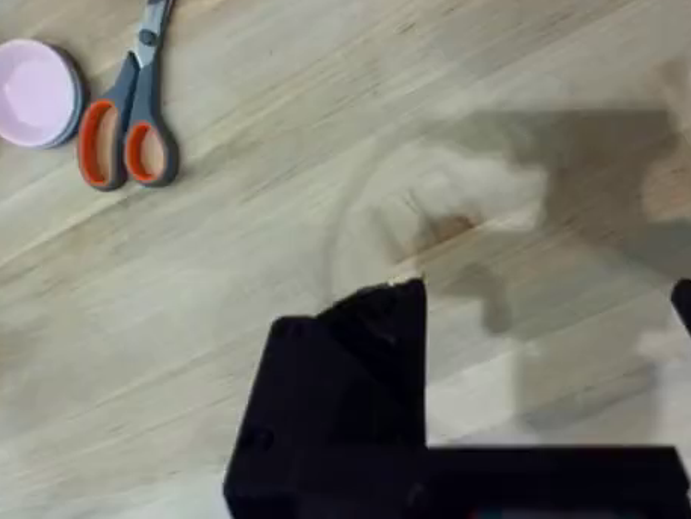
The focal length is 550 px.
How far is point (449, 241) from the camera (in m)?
0.396
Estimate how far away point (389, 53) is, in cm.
38.9
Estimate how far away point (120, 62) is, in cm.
42.1
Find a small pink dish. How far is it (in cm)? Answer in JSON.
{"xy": [32, 91], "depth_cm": 42.2}
